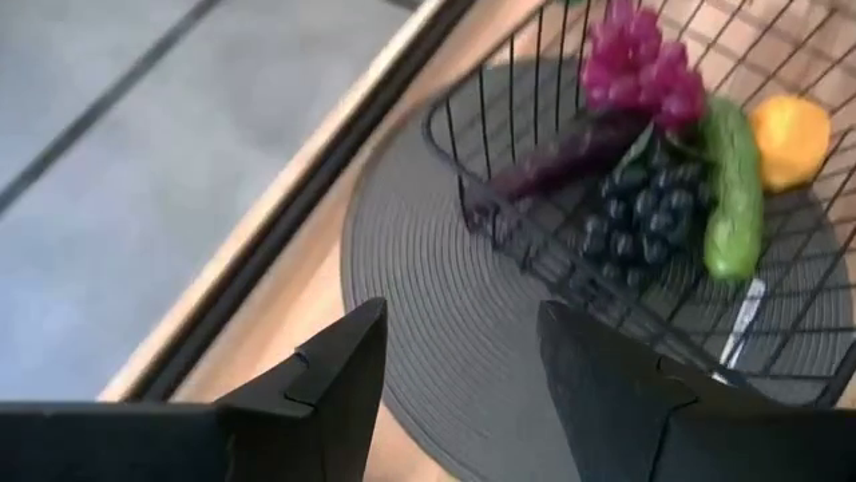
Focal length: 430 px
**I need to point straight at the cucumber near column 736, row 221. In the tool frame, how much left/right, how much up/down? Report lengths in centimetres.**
right: 18.8 cm / down: 2.6 cm

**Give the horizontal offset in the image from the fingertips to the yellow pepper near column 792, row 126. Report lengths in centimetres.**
right: 24.0 cm

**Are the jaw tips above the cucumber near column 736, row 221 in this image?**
no

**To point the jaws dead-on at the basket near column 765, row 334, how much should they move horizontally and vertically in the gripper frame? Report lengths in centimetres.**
right: 22.2 cm / down: 10.4 cm

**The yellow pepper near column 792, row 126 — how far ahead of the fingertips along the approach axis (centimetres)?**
approx. 21.2 cm

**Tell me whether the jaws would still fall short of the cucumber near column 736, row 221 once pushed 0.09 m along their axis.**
yes

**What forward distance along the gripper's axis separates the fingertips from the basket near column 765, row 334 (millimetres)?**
approx. 163 mm

